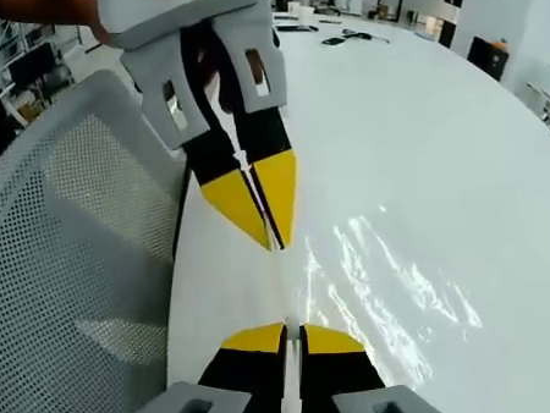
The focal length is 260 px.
Along the camera's viewing axis, the point at (399,251) is 23.8 cm out.
The point at (88,235) is at a depth of 16.8 cm.
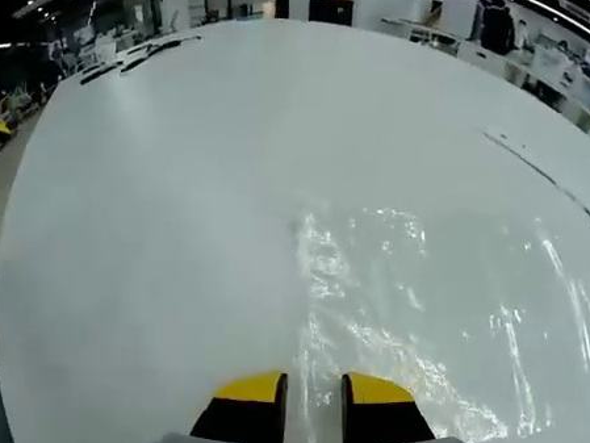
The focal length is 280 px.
Along the camera's viewing axis, the point at (371,226) is 19.5 cm out.
The point at (139,422) is at a depth of 10.2 cm.
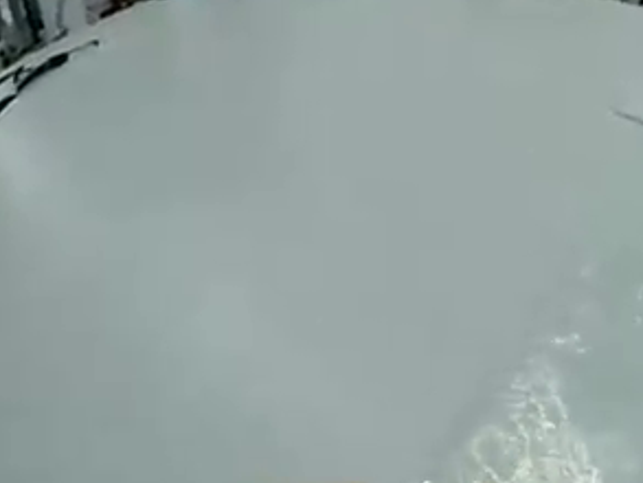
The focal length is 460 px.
Along the camera's viewing axis, the white round table at (260,192) is 27.5 cm out.
The point at (455,231) is at a depth of 22.2 cm.
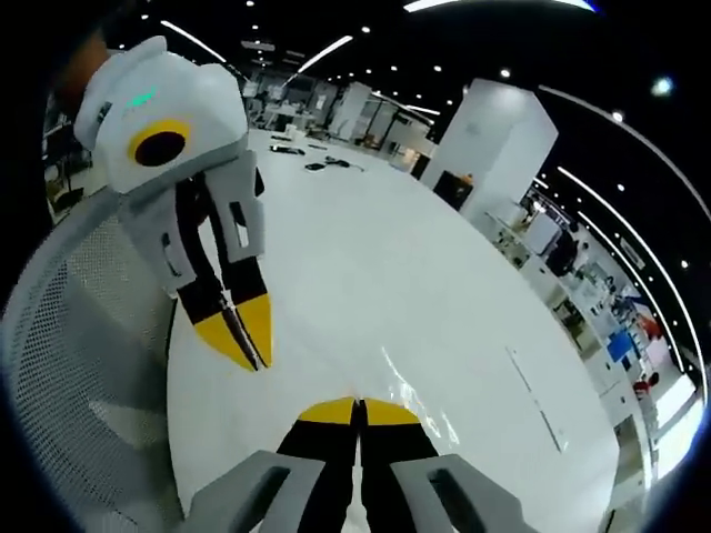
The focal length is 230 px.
Along the camera's viewing axis, the bag at (409,383) is 29.2 cm out.
The point at (452,150) is at a depth of 239.2 cm.
